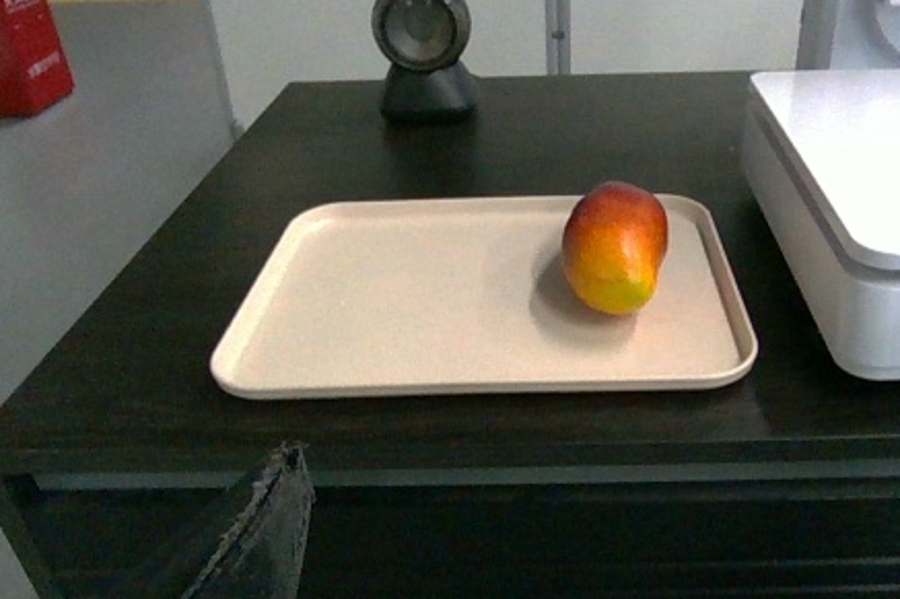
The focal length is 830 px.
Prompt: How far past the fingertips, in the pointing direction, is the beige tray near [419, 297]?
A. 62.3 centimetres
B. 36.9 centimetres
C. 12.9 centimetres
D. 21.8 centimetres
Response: B. 36.9 centimetres

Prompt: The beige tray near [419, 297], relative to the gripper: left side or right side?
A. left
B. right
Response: A. left

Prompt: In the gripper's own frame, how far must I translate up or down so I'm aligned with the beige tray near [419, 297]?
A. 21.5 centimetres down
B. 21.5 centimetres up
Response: A. 21.5 centimetres down

